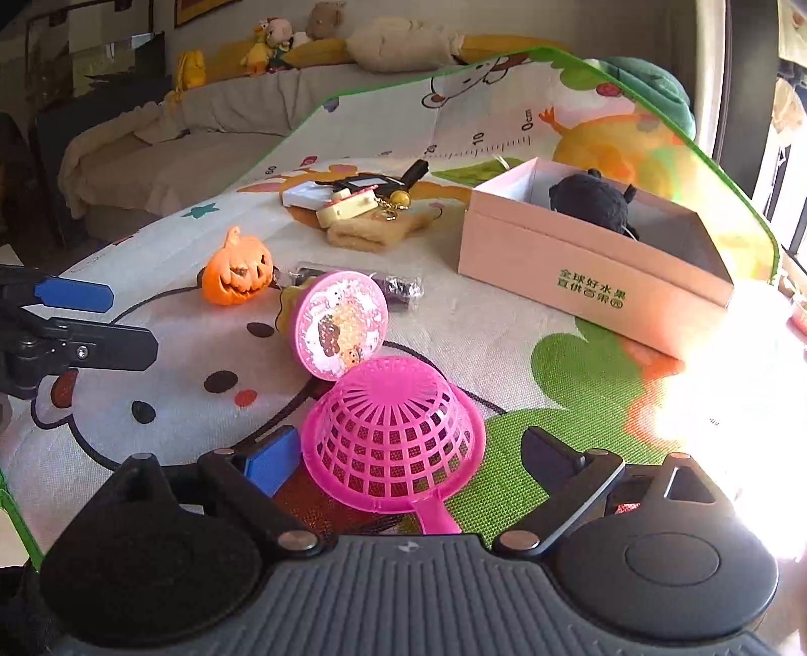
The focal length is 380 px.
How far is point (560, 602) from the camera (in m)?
0.04
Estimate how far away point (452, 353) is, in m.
0.22
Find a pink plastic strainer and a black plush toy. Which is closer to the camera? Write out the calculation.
Pink plastic strainer: pixel (393, 440), depth ≈ 12.2 cm
Black plush toy: pixel (584, 197), depth ≈ 30.8 cm
Comparison: 12.2 < 30.8
Closer: pink plastic strainer
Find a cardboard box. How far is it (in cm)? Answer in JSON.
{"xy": [662, 290], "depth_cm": 20.2}
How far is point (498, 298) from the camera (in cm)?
26.2
